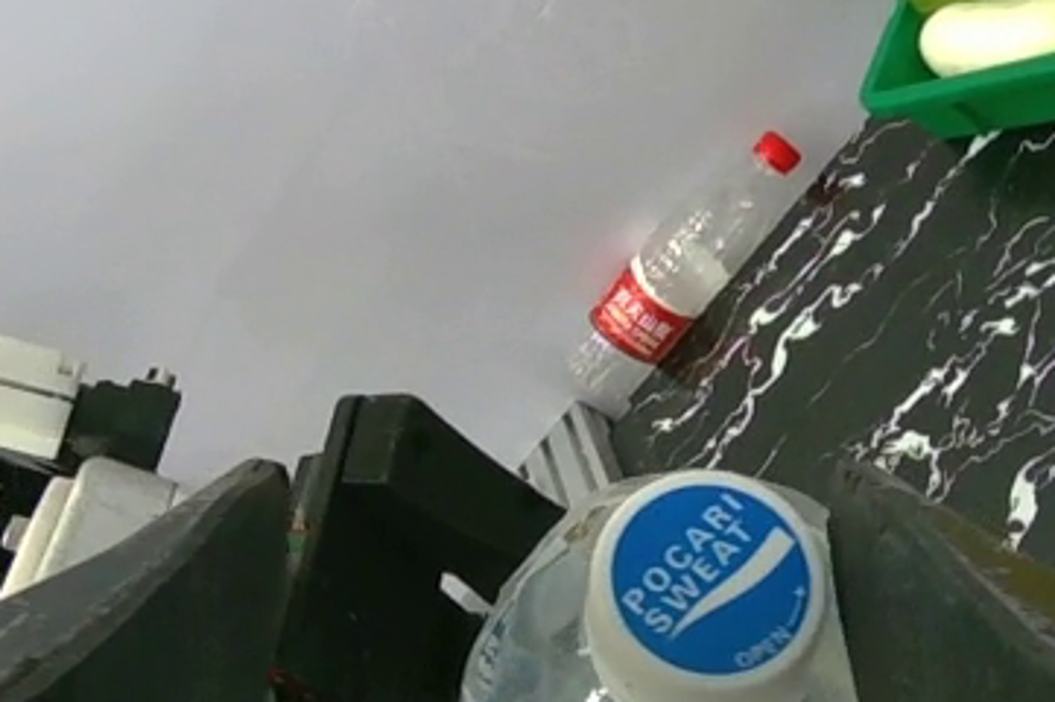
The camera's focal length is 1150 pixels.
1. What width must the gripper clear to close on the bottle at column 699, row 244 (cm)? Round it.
The real width of the bottle at column 699, row 244 is roughly 6 cm.
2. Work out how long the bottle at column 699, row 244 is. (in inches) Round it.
A ruler laid along the bottle at column 699, row 244 would read about 9 in.
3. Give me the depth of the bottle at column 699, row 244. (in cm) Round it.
From the lens, the bottle at column 699, row 244 is about 83 cm away.
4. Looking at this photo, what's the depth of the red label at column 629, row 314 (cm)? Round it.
In camera coordinates, the red label at column 629, row 314 has a depth of 83 cm.
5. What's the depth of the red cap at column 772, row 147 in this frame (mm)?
In this image, the depth of the red cap at column 772, row 147 is roughly 799 mm.
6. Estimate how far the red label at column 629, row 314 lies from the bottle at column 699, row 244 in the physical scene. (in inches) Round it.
The bottle at column 699, row 244 and the red label at column 629, row 314 sit about 3 in from each other.
